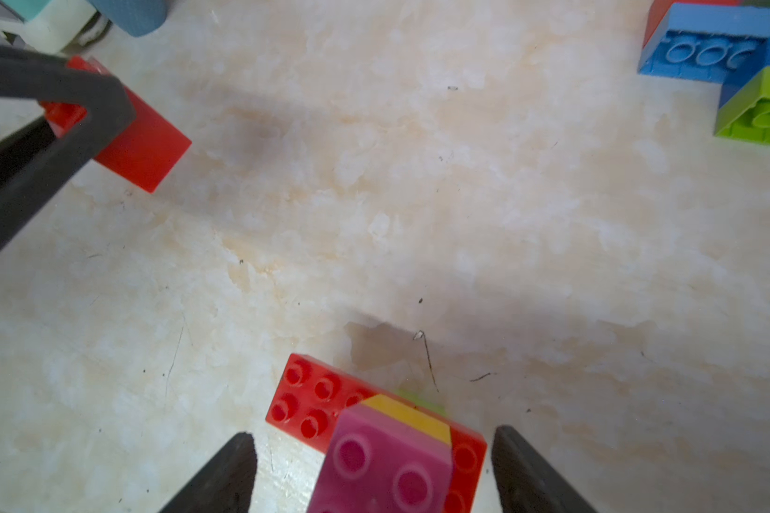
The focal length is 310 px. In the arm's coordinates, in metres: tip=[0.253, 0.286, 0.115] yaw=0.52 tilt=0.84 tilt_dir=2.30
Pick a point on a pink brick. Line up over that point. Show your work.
Pink brick: at (379, 490)
Spot straight below the gripper: (375, 449)
Gap right in the image ≈ 0.005 m
Gap up in the image ≈ -0.006 m
Image right, in the arm's axes = (cos(yaw), sin(yaw)) = (cos(0.52), sin(0.52)) = (0.868, 0.497)
Image up, in the arm's axes = (-sin(yaw), cos(yaw)) = (-0.497, 0.868)
Move = gap right · image right + gap up · image up = 0.005 · (0.868, 0.497) + (-0.006) · (-0.497, 0.868) = (0.007, -0.003) m
New position = tip + move = (0.253, 0.286) + (0.007, -0.003) = (0.260, 0.283) m
Length of the move = √(0.007² + (-0.003)²) = 0.008 m
Lined up before the move (within 0.02 m)? 0.008 < 0.02, so yes
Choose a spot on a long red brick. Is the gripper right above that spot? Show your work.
Long red brick: at (321, 403)
Spot straight below the gripper: (375, 449)
Gap right in the image ≈ -0.035 m
Gap up in the image ≈ 0.011 m
Image right, in the arm's axes = (cos(yaw), sin(yaw)) = (cos(0.52), sin(0.52)) = (0.868, 0.497)
Image up, in the arm's axes = (-sin(yaw), cos(yaw)) = (-0.497, 0.868)
Move = gap right · image right + gap up · image up = -0.035 · (0.868, 0.497) + 0.011 · (-0.497, 0.868) = (-0.036, -0.008) m
New position = tip + move = (0.253, 0.286) + (-0.036, -0.008) = (0.217, 0.278) m
Length of the move = √((-0.036)² + (-0.008)²) = 0.037 m
Lined up (within 0.02 m)? 0.037 ≥ 0.02, so no
